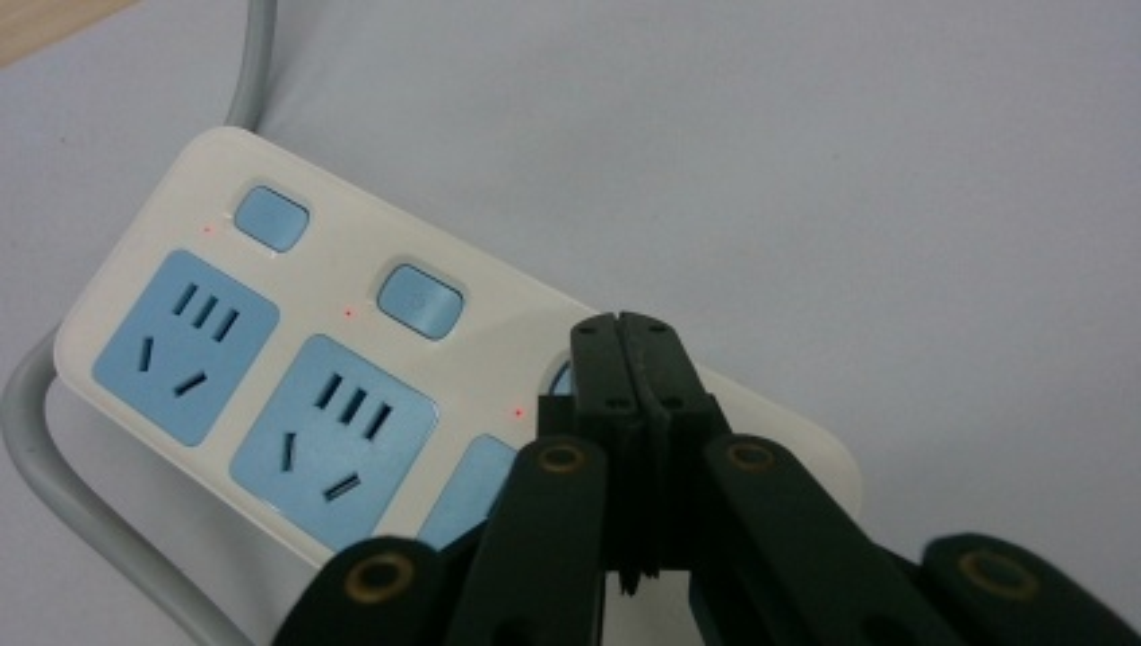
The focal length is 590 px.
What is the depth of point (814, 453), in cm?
10.4
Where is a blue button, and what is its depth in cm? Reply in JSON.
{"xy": [270, 219], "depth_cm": 13.0}
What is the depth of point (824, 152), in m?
0.148
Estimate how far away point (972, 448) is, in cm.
12.8
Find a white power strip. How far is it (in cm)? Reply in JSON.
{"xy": [321, 353], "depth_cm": 12.0}
